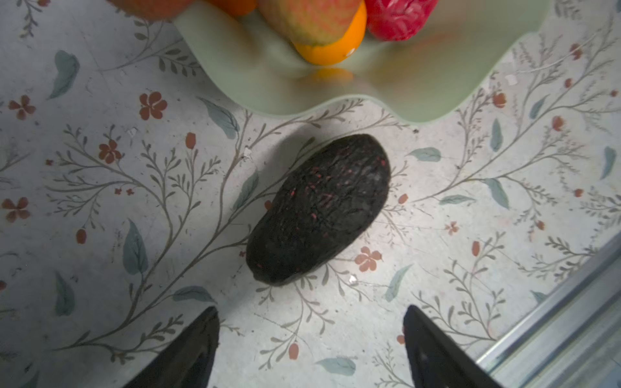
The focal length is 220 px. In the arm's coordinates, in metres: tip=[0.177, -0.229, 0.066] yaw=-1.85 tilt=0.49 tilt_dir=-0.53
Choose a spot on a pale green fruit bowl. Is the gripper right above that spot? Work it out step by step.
Pale green fruit bowl: at (419, 76)
Spot straight below the gripper: (297, 274)
Error right in the picture ≈ 0.058 m
Error up in the picture ≈ 0.108 m
Picture right, in the arm's axes = (cos(yaw), sin(yaw)) = (cos(-1.85), sin(-1.85)) = (-0.276, -0.961)
Picture up, in the arm's axes = (-sin(yaw), cos(yaw)) = (0.961, -0.276)
Move = error right · picture right + error up · picture up = 0.058 · (-0.276, -0.961) + 0.108 · (0.961, -0.276) = (0.088, -0.086) m
New position = tip + move = (0.177, -0.229) + (0.088, -0.086) = (0.265, -0.315) m
Distance to move = √(0.088² + (-0.086)²) = 0.123 m
Lined up (within 0.02 m)? 0.123 ≥ 0.02, so no
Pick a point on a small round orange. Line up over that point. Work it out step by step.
Small round orange: at (324, 55)
Spot straight below the gripper: (297, 274)
Error right in the picture ≈ 0.013 m
Error up in the picture ≈ 0.126 m
Picture right, in the arm's axes = (cos(yaw), sin(yaw)) = (cos(-1.85), sin(-1.85)) = (-0.276, -0.961)
Picture up, in the arm's axes = (-sin(yaw), cos(yaw)) = (0.961, -0.276)
Move = error right · picture right + error up · picture up = 0.013 · (-0.276, -0.961) + 0.126 · (0.961, -0.276) = (0.117, -0.047) m
New position = tip + move = (0.177, -0.229) + (0.117, -0.047) = (0.294, -0.276) m
Distance to move = √(0.117² + (-0.047)²) = 0.126 m
Lined up already (within 0.02 m)? 0.126 ≥ 0.02, so no
